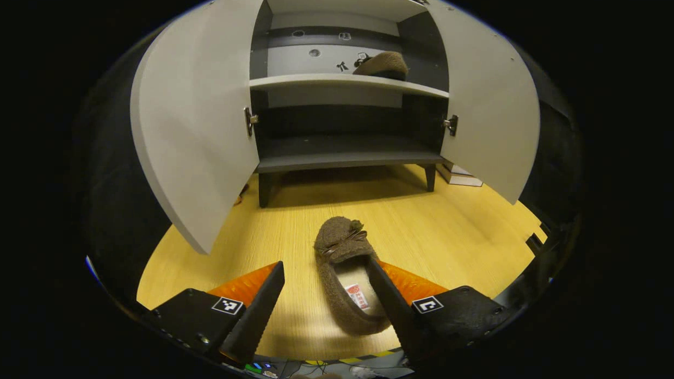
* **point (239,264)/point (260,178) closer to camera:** point (239,264)
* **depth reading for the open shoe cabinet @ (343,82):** 284 millimetres
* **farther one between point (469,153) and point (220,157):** point (469,153)
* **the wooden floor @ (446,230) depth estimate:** 298 millimetres
